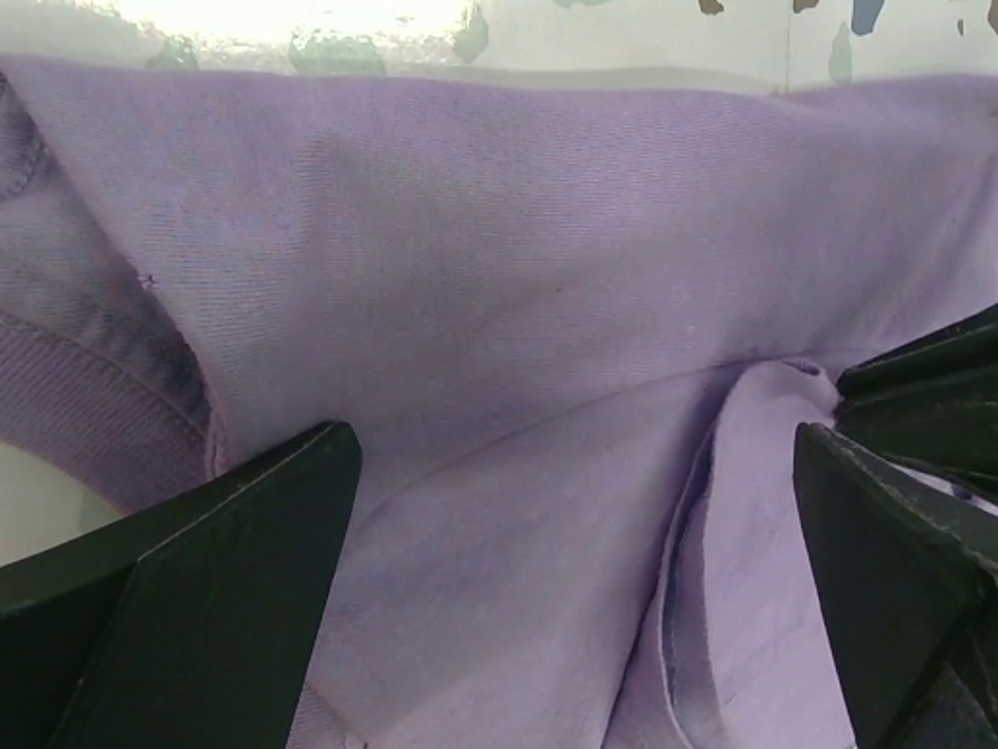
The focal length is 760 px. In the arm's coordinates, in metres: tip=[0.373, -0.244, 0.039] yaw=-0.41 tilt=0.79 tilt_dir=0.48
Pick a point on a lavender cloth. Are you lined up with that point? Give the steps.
Lavender cloth: pixel (568, 305)
Spot straight below the gripper: (523, 404)
Gap right in the image ≈ 0.010 m
Gap up in the image ≈ 0.022 m
Image right, in the arm's axes = (cos(yaw), sin(yaw)) = (cos(-0.41), sin(-0.41)) = (0.917, -0.399)
Image up, in the arm's axes = (-sin(yaw), cos(yaw)) = (0.399, 0.917)
Move = gap right · image right + gap up · image up = 0.010 · (0.917, -0.399) + 0.022 · (0.399, 0.917) = (0.018, 0.016) m
New position = tip + move = (0.373, -0.244) + (0.018, 0.016) = (0.391, -0.228) m
Length of the move = √(0.018² + 0.016²) = 0.024 m
Lined up (within 0.02 m)? 0.024 ≥ 0.02, so no
